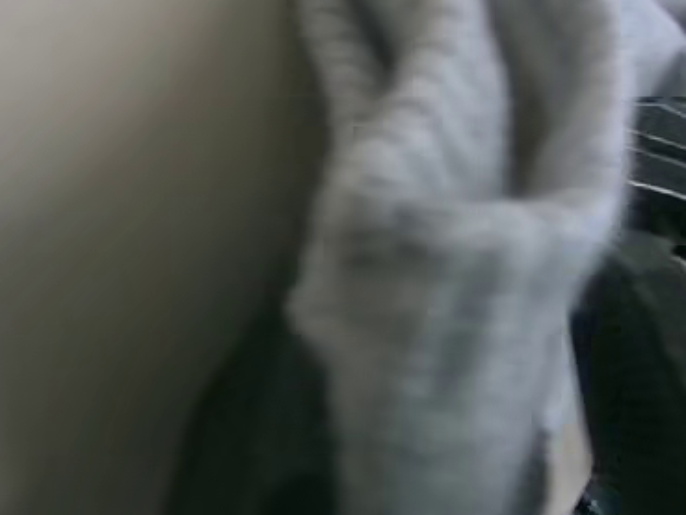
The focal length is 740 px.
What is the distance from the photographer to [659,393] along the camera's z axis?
0.205 ft

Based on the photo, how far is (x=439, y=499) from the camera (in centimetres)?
6.0

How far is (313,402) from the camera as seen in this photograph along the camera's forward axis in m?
0.060

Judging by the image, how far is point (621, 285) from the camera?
66 mm

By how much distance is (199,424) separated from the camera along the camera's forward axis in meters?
0.064

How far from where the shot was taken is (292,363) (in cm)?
6.2

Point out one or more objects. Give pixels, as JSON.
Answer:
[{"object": "bunched grey socks", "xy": [458, 168]}]
